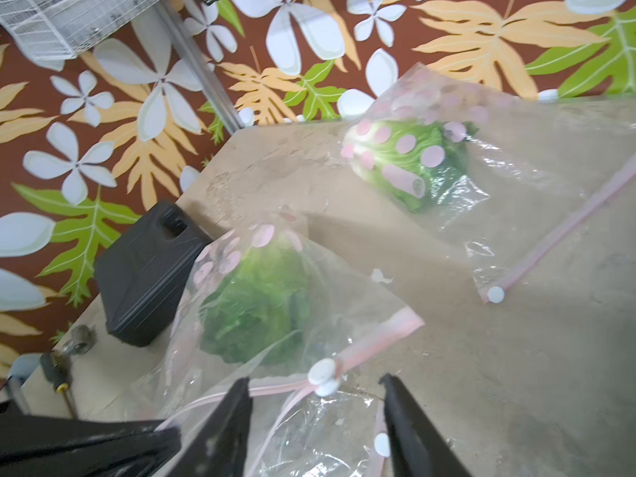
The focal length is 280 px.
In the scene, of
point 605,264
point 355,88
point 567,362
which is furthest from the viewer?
point 355,88

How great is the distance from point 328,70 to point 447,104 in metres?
0.319

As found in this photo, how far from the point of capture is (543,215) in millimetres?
325

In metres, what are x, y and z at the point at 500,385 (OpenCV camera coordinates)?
(0.162, 0.121, 0.253)

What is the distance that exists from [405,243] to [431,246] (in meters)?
0.032

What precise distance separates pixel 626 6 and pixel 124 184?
89.1 centimetres

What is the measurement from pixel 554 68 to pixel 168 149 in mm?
796

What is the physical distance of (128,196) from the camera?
654mm

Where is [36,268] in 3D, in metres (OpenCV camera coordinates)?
(-0.549, 0.055, 0.539)

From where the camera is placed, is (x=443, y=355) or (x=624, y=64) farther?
(x=624, y=64)

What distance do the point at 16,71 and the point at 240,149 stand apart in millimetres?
411

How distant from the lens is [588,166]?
338 mm

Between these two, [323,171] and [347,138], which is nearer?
[347,138]

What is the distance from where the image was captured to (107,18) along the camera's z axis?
0.442 metres

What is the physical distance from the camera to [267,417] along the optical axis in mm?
252

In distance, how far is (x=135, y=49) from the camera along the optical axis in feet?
2.021

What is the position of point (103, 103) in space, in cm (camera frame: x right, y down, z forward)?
(-45.5, -26.8, 58.4)

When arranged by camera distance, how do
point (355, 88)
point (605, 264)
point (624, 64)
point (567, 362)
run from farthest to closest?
point (355, 88), point (624, 64), point (605, 264), point (567, 362)

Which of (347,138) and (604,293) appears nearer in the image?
(604,293)

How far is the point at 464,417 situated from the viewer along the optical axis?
0.820 feet

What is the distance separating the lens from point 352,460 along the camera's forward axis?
0.263 metres

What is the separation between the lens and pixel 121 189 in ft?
2.091

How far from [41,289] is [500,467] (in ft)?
2.524
